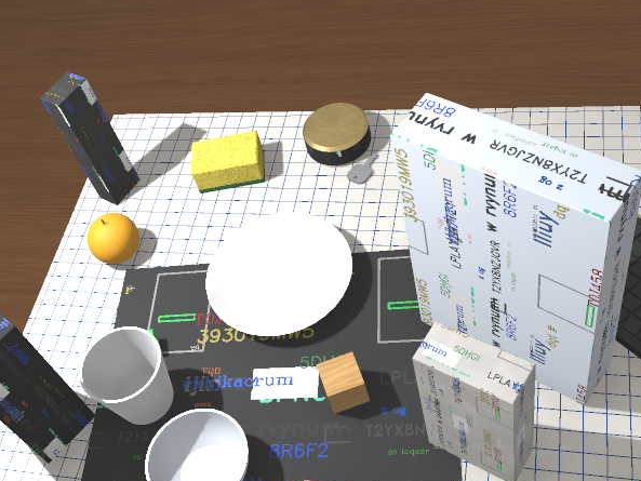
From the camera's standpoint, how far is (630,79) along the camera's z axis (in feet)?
6.857

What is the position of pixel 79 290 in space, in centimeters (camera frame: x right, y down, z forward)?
(-30.1, 6.2, 104.7)

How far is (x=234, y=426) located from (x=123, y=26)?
6.610 feet

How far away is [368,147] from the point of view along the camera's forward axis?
3.587 feet

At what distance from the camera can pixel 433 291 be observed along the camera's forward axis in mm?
860

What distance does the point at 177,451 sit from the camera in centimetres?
87.6

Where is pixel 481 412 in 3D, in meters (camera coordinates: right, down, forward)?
(0.135, 0.144, 0.717)

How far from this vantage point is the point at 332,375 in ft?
2.841

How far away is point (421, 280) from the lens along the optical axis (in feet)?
2.823

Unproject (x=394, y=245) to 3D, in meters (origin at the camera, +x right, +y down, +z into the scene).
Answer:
(0.086, 0.006, 1.000)

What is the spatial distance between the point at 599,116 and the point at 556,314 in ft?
1.323

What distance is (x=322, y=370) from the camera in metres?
0.872

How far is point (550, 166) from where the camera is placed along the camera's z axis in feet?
2.134

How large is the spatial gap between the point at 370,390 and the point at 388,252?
0.178 m

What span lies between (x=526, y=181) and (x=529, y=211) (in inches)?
1.05

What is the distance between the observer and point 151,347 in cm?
90.4
